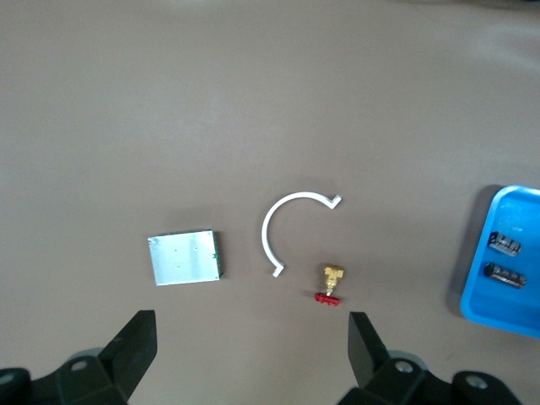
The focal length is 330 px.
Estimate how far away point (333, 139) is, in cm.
62.0
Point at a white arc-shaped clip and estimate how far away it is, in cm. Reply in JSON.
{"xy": [305, 194], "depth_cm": 62.7}
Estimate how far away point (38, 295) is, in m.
0.71
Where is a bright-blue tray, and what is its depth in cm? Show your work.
Location: (492, 303)
Opposite edges: (500, 191), (500, 327)
Span in the image = 327 - 191 = 136 px
Actual span ~ 25.4 cm
Distance from the camera = focal length * actual span / span in the image = 330 * 25.4 / 136 = 61.6 cm
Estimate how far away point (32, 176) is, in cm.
68.1
